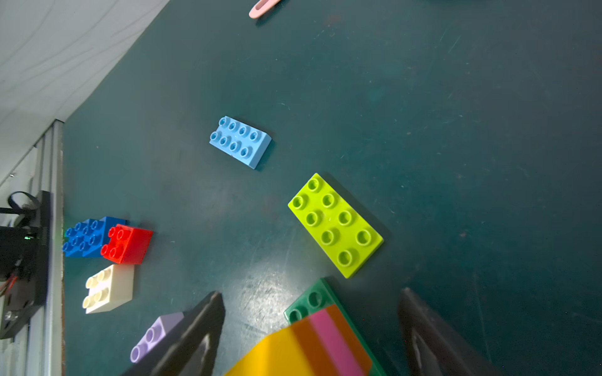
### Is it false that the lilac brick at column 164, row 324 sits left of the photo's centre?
no

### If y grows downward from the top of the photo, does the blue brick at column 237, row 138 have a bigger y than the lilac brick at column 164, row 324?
no

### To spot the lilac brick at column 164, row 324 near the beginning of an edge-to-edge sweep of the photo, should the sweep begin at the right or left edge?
left

